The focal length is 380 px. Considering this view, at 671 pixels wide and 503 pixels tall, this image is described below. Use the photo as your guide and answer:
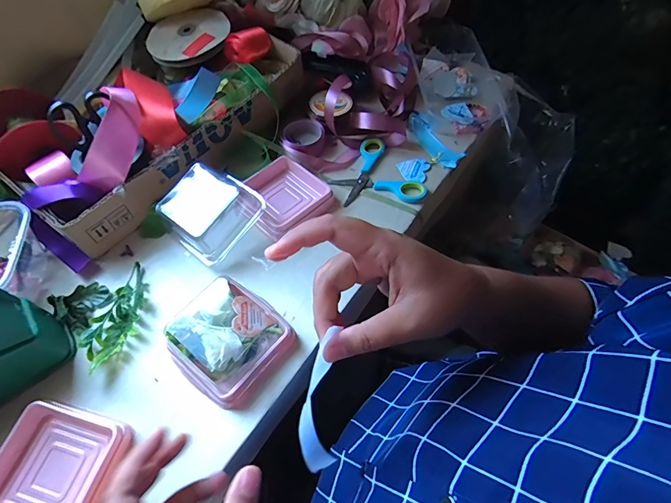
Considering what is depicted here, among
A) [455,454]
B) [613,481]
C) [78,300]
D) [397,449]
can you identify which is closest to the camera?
[613,481]

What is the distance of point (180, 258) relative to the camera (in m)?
0.419

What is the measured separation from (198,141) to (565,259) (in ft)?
2.283

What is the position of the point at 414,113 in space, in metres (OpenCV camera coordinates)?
(0.113, -0.199, 0.551)

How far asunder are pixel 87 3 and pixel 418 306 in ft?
1.961

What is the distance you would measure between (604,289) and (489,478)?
0.737 feet

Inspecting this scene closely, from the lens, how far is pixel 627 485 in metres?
0.173

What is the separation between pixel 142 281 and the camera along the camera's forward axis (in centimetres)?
40.2

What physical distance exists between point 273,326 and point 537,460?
22.9 centimetres

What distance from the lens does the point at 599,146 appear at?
34.49 inches

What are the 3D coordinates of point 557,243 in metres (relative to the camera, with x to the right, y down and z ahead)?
(0.437, -0.017, 0.757)

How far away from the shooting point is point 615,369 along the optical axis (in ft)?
0.711

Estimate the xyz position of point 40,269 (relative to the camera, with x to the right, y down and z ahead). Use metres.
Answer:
(-0.321, 0.019, 0.404)

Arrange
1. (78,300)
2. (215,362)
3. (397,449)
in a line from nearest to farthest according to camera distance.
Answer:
(397,449), (215,362), (78,300)

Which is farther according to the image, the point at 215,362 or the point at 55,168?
the point at 55,168

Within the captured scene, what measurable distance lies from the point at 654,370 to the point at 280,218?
347 mm

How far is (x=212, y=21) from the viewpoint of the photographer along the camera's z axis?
1.741 ft

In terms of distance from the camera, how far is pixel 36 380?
13.47 inches

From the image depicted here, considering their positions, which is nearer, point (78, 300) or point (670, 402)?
point (670, 402)

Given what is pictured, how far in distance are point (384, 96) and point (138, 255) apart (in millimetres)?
398

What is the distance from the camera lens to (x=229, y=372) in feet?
1.081

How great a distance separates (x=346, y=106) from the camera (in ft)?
1.720

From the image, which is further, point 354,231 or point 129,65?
point 129,65
